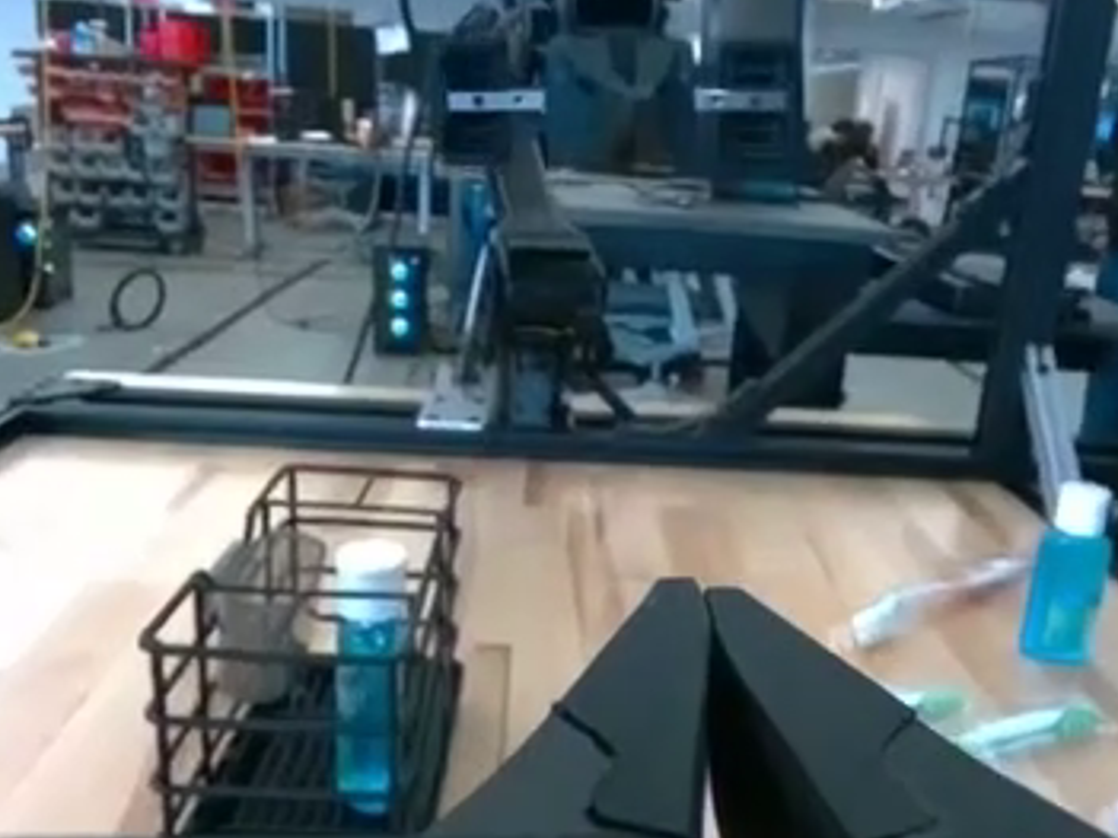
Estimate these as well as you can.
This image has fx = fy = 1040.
Was the camera aimed too far right to have the small bottle seen at [1068, 568] centred?
Answer:
No.
If the left and right halves of the photo were swapped, would the white cap seen at [1084, 505] end up in the right half?
Answer:
No.
